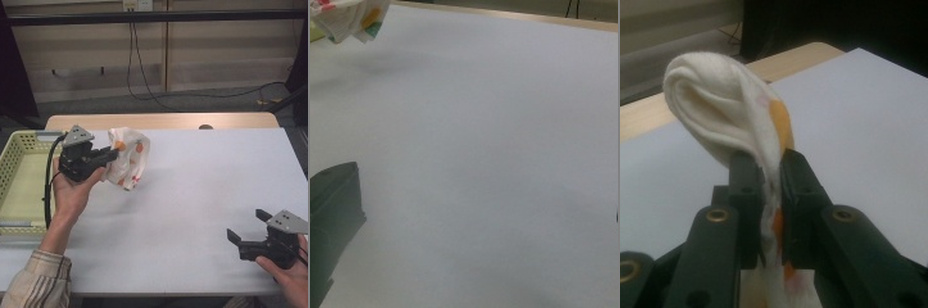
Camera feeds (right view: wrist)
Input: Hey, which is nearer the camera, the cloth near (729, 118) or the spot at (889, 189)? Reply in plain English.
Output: Of the cloth near (729, 118) and the spot at (889, 189), the shallower in depth is the cloth near (729, 118).
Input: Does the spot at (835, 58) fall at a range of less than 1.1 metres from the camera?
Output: Yes
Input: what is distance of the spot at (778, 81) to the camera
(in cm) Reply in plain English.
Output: The distance from the camera to the spot at (778, 81) is 47.3 centimetres.
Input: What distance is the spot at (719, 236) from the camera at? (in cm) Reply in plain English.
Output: The spot at (719, 236) appears at a camera distance of 6.2 centimetres.
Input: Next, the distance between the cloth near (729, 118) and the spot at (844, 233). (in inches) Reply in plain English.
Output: The segment joining the cloth near (729, 118) and the spot at (844, 233) has a length of 2.4 inches.
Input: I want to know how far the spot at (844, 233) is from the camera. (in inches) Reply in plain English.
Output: The distance between the lens and the spot at (844, 233) is 2.6 inches.
